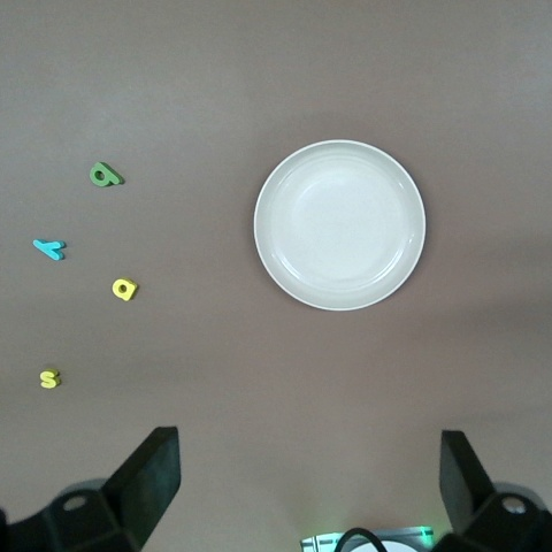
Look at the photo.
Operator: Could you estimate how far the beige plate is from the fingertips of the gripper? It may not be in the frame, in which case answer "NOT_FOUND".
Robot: Around 38.9 cm.
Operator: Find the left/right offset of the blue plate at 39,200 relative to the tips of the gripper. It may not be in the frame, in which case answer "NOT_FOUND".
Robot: NOT_FOUND
